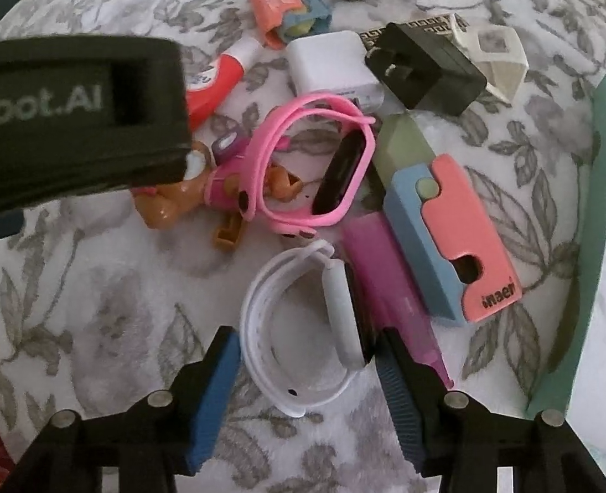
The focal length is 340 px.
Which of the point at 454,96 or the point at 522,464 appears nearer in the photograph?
the point at 522,464

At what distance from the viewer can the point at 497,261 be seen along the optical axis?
0.392 ft

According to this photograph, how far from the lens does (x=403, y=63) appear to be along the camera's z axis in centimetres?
12.9

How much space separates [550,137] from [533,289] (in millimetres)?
96

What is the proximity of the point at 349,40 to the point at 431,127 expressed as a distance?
63 mm

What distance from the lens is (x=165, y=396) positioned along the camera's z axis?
0.244 ft

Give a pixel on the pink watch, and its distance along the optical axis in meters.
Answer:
(326, 170), 0.150 meters

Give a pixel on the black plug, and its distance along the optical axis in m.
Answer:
(425, 71), 0.124 m

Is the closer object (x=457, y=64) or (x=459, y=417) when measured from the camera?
(x=459, y=417)

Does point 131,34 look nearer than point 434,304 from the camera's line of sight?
No

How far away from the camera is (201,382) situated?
0.268 feet

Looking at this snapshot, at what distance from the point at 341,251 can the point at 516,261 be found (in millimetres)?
84

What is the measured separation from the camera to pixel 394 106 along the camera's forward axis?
0.547 feet

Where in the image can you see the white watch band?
[276, 353]

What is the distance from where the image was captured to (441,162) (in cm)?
13.5

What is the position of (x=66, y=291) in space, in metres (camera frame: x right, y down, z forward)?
(-0.129, 0.025, 0.152)

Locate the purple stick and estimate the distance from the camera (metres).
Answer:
[387,281], 0.133 metres

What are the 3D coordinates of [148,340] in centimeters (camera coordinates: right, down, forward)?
(-7.1, 4.3, 14.1)

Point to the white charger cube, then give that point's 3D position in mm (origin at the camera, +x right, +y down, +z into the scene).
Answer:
(331, 71), at (14, -83, 147)

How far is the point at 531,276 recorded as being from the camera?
135 millimetres

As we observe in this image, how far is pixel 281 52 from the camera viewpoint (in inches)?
7.42

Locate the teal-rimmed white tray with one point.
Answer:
(597, 198)

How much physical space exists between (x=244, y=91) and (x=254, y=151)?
8.3cm
